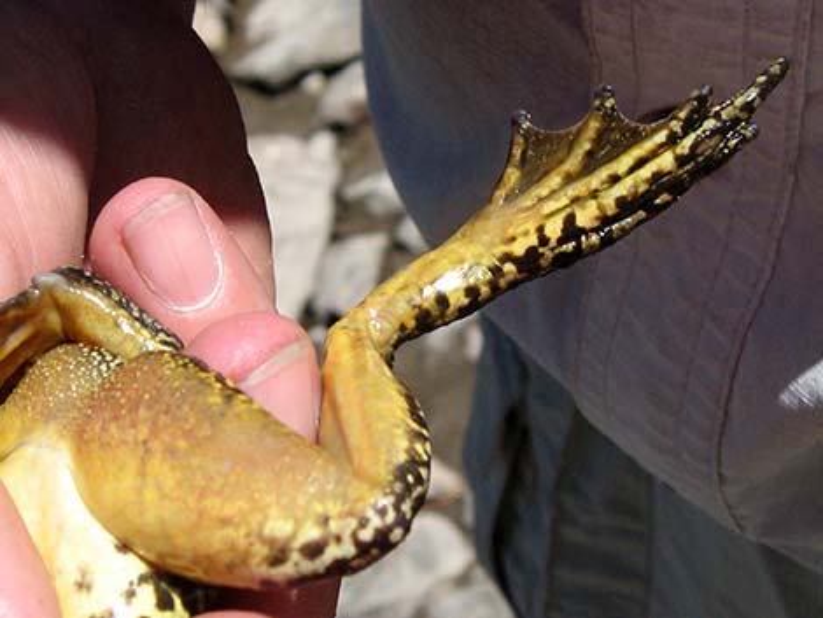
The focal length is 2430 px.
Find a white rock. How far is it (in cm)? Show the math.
Pixel: (296, 207)
Edge pixels: (296, 137), (298, 316)
Size in pixels = √((298 - 296)² + (316 - 137)²) = 179 px
Physical size ≈ 14.0 cm
Depth = focal length · physical size / size in pixels = 2430 · 14.0 / 179 = 190.1 cm
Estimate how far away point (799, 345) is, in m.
0.77
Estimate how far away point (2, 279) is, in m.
0.82
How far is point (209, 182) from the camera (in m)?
0.92
